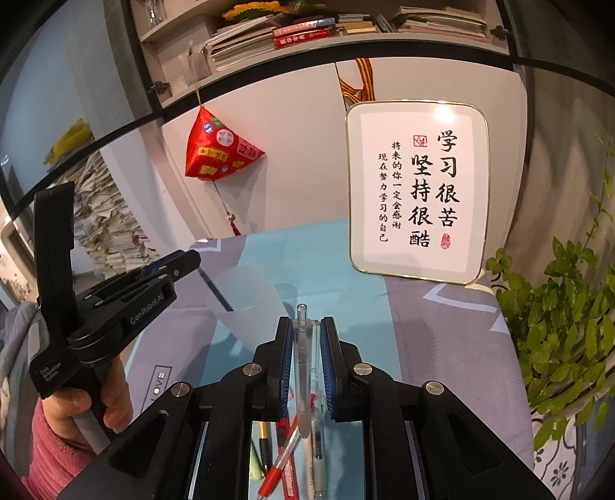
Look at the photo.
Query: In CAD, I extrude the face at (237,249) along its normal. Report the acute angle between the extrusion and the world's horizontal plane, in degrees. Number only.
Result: 90
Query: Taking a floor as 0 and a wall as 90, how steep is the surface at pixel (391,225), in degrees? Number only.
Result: 65
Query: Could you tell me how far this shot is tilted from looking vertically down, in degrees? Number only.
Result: 52
